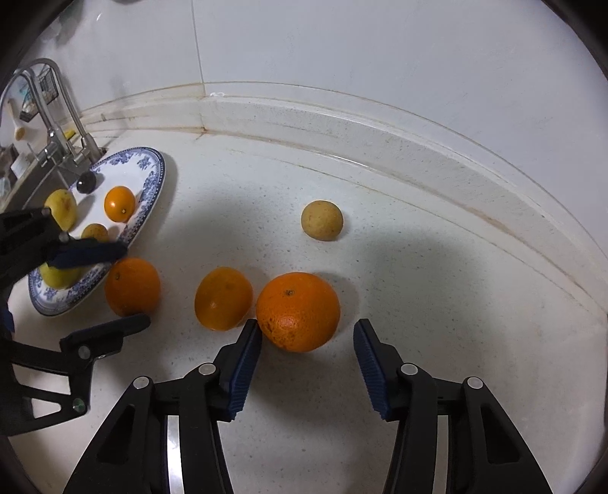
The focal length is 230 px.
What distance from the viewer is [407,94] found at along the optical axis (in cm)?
14.0

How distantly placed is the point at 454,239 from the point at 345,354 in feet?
0.426

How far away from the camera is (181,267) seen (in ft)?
0.476

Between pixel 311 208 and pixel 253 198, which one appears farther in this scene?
pixel 253 198

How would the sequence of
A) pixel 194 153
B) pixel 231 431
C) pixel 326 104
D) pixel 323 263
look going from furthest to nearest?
1. pixel 194 153
2. pixel 326 104
3. pixel 323 263
4. pixel 231 431

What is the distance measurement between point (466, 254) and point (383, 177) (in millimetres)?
100

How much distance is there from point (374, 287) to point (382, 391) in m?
0.081

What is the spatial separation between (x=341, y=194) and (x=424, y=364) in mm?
140

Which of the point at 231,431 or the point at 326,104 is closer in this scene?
the point at 231,431

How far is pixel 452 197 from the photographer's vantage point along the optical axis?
0.183 metres

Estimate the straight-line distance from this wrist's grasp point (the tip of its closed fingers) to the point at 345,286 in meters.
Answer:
0.034

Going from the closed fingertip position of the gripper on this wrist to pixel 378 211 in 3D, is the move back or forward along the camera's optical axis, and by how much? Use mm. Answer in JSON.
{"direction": "forward", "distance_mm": 47}

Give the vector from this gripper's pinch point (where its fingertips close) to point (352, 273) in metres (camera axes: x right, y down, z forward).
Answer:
(0.028, -0.028, 0.019)

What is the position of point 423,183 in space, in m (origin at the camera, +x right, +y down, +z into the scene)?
(0.106, -0.071, 0.188)

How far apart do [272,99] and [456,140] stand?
174 mm

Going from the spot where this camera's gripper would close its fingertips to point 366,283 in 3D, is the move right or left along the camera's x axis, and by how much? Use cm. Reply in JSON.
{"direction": "right", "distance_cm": 3.6}

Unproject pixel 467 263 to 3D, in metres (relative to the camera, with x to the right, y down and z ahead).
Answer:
(0.128, 0.002, 0.156)

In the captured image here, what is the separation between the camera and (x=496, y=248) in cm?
16.5

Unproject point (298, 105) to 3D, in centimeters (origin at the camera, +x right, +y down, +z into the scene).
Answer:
(-0.9, -14.3, 18.2)

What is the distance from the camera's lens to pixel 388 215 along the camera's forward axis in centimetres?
17.4

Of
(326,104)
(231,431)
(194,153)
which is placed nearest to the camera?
(231,431)

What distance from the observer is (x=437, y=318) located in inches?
5.27

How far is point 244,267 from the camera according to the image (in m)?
0.147

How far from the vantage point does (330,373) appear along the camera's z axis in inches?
4.61

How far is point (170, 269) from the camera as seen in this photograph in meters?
0.144

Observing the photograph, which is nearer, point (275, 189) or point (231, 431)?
point (231, 431)

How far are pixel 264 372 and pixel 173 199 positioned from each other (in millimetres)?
160
